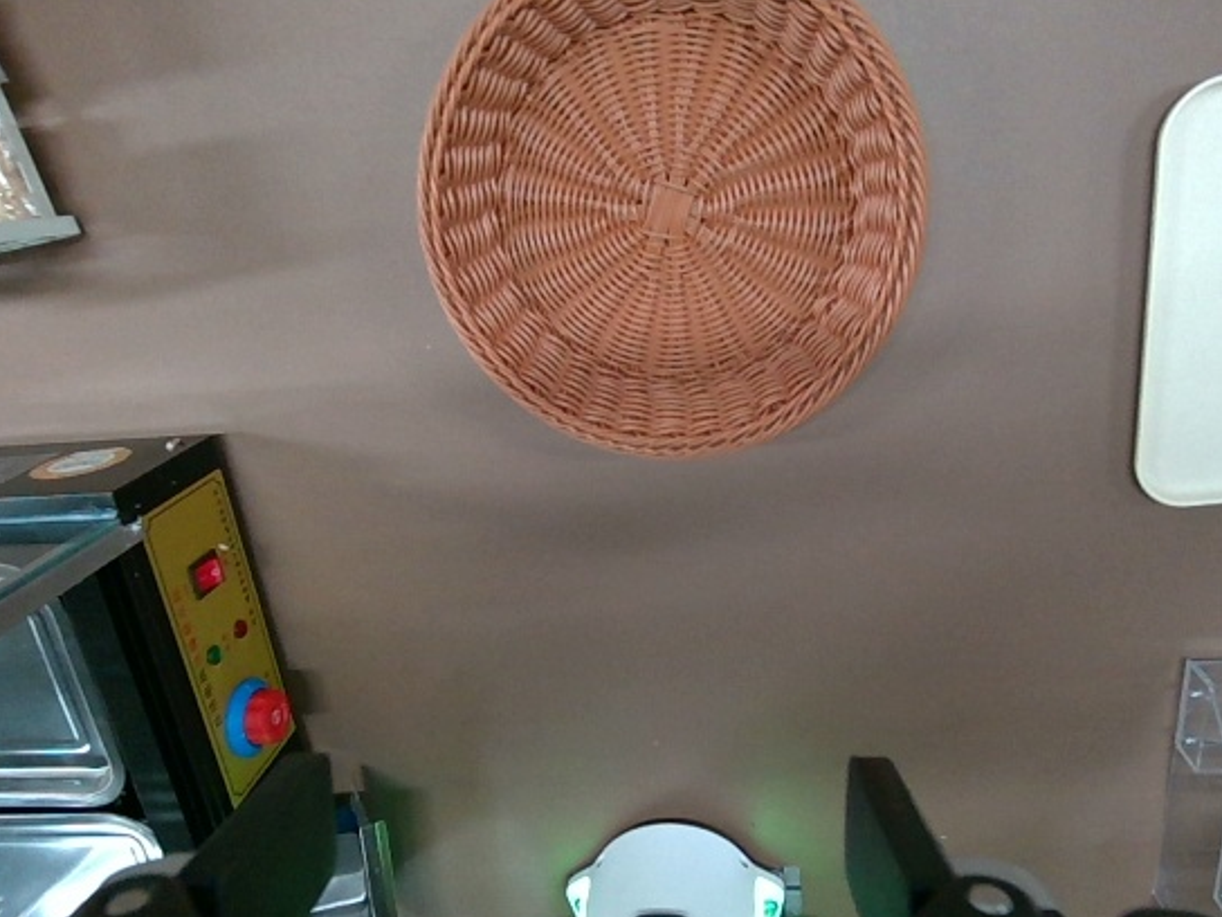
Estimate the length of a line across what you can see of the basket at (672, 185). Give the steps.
Actual span ≈ 28.9 cm
Edges: (418, 197), (924, 197)
Span in pixels = 924 - 418 = 506 px
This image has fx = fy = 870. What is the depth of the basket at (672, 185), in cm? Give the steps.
Distance = focal length × actual span / span in pixels = 870 × 28.9 / 506 = 49.7 cm
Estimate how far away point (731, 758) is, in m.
0.706
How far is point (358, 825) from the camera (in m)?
0.694
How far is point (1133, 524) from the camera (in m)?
0.601
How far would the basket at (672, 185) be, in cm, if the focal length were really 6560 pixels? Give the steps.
Distance = focal length × actual span / span in pixels = 6560 × 28.9 / 506 = 374.7 cm
